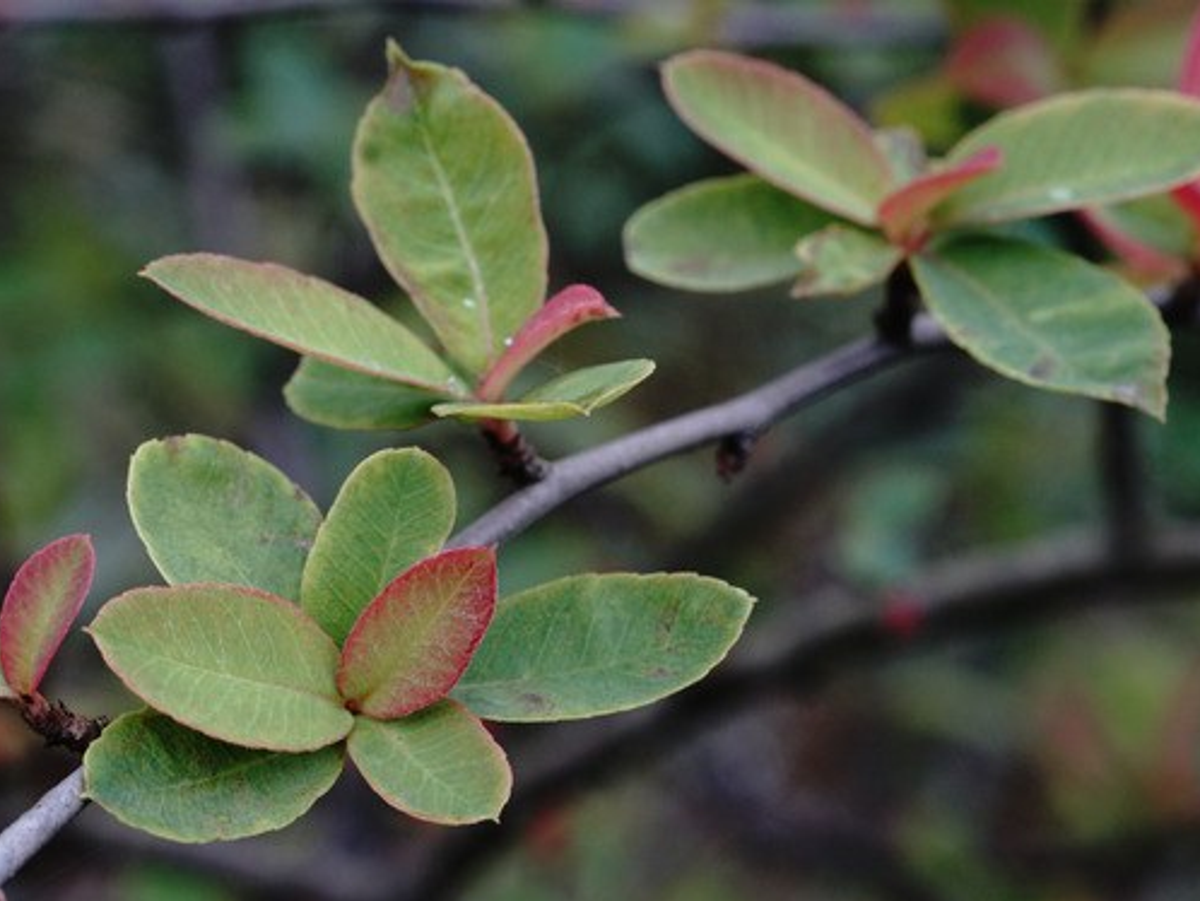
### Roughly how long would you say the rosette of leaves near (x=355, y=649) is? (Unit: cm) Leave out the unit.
6.8

